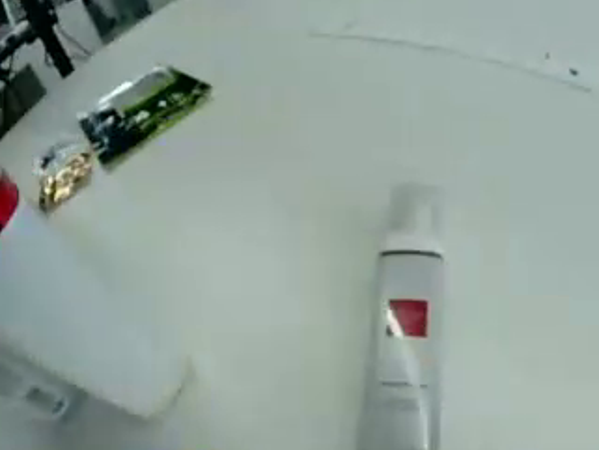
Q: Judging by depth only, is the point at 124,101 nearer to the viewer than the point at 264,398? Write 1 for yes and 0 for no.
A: 0
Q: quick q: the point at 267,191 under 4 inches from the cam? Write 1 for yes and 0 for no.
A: 0
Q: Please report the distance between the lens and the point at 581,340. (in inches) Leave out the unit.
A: 5.5
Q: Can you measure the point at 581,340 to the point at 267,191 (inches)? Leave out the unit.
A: 7.5
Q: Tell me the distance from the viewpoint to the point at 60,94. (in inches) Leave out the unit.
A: 20.2
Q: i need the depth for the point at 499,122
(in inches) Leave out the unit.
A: 9.5
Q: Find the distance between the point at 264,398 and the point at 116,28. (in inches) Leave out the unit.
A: 174.9
